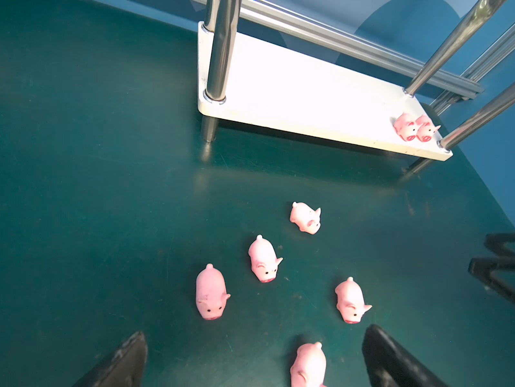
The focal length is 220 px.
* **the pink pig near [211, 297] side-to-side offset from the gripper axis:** Left 3.9 cm.
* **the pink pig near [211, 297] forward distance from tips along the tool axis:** 9.3 cm.
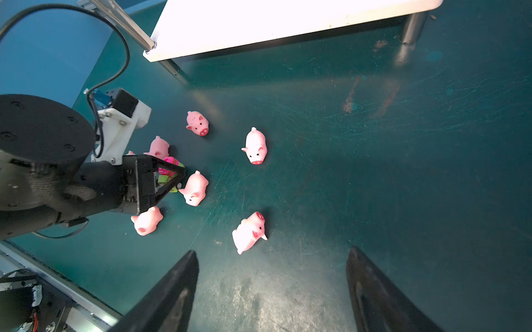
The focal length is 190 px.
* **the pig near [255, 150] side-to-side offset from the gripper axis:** Left 1.3 cm.
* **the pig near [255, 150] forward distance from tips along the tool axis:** 17.7 cm.
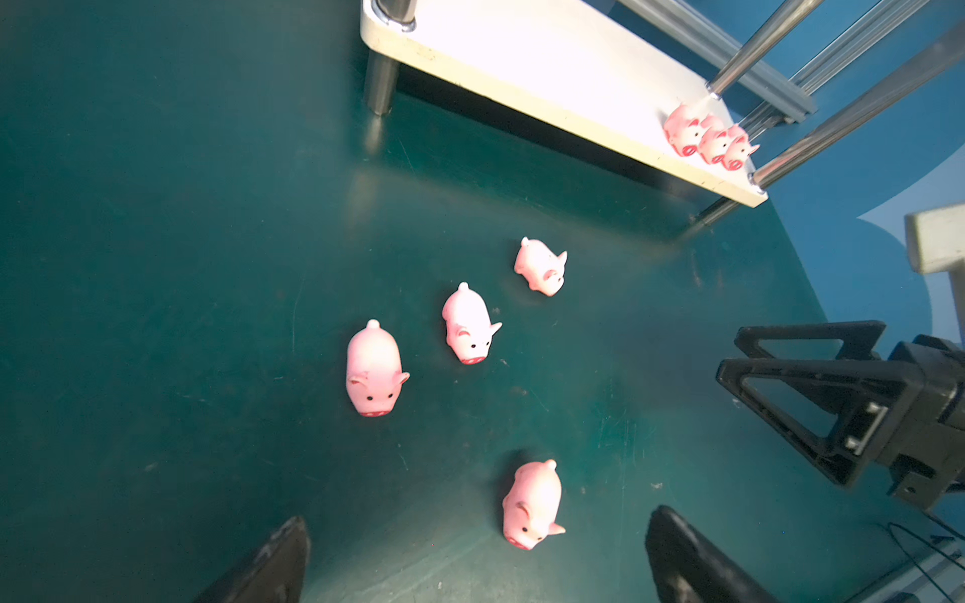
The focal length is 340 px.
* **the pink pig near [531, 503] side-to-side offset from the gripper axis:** Right 3.4 cm.
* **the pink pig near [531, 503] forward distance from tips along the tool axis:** 7.4 cm.
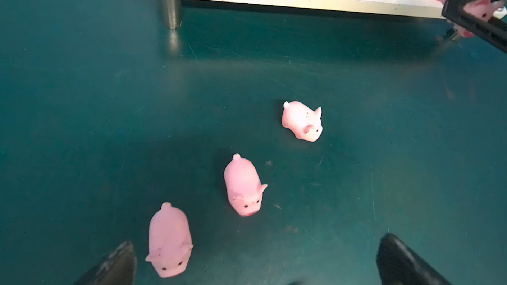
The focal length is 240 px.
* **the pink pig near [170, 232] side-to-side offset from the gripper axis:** Left 6.2 cm.
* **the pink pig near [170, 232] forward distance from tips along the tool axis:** 6.3 cm.
